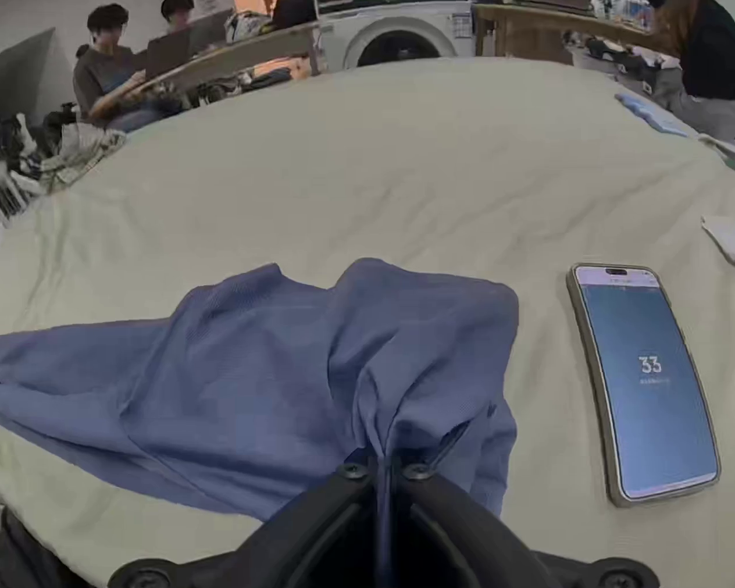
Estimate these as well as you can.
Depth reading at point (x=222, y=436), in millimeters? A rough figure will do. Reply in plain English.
That's 138 millimeters.
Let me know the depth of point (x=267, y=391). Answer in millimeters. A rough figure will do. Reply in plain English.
That's 151 millimeters.
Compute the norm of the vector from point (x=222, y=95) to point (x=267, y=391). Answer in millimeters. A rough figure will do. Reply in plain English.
Close to 2250 millimeters.
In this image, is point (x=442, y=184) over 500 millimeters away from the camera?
No.
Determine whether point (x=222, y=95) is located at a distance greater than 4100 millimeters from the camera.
No.
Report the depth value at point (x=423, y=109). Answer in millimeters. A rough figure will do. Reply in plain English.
The camera is 448 millimeters from point (x=423, y=109).
